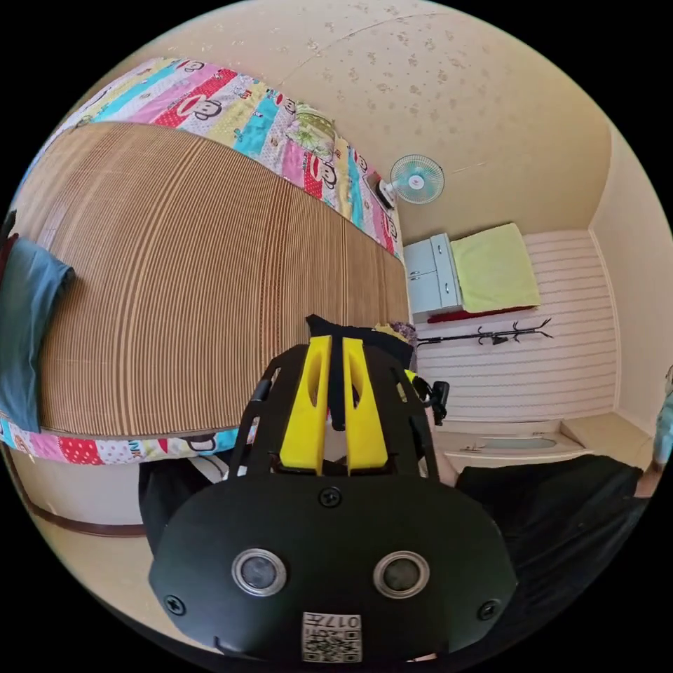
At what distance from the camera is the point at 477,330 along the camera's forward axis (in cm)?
210.2

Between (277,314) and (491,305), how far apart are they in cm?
231.3

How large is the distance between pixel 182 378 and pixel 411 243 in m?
2.725

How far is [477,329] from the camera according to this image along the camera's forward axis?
210.2 cm

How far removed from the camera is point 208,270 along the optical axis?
0.397m

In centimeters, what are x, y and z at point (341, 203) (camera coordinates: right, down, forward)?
(1.0, -70.7, 85.0)

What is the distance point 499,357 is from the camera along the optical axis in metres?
1.942

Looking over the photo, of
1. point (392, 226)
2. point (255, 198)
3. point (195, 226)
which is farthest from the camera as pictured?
point (392, 226)

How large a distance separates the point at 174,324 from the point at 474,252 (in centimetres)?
273.0

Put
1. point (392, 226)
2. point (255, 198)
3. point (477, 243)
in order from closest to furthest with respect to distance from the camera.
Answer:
1. point (255, 198)
2. point (392, 226)
3. point (477, 243)

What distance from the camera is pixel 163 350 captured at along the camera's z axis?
31.5 centimetres

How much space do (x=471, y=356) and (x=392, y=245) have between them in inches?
71.55

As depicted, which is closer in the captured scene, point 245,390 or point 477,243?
point 245,390

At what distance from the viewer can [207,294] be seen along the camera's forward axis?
398 millimetres

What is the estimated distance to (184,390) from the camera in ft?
1.128

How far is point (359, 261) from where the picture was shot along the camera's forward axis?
0.902 m

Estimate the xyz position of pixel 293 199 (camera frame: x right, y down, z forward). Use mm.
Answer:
(-175, -544, 616)

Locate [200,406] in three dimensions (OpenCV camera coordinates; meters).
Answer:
(-0.315, 0.141, 0.366)

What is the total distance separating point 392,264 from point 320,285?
2.266ft

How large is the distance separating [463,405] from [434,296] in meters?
1.453

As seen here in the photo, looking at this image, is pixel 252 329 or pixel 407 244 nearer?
pixel 252 329

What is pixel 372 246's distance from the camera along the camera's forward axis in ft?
3.330
